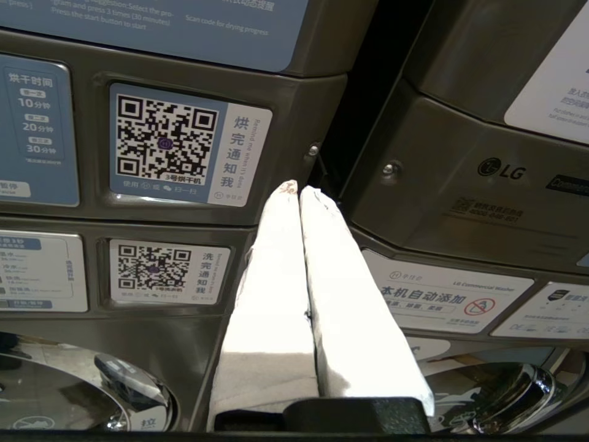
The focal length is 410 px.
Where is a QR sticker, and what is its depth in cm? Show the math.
Location: (164, 129)
Edge pixels: (117, 134), (212, 147)
Apparent size = √((212 - 117)² + (147 - 134)²) = 96 px
Physical size ≈ 6.1 cm
Depth = focal length × physical size / apparent size = 410 × 6.1 / 96 = 26.1 cm
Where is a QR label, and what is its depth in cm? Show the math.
Location: (164, 272)
Edge pixels: (112, 271), (224, 272)
Apparent size = √((224 - 112)² + (272 - 271)²) = 112 px
Physical size ≈ 9.7 cm
Depth = focal length × physical size / apparent size = 410 × 9.7 / 112 = 35.5 cm
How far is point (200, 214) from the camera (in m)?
0.314
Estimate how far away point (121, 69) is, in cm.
22.4
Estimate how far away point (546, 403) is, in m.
0.738
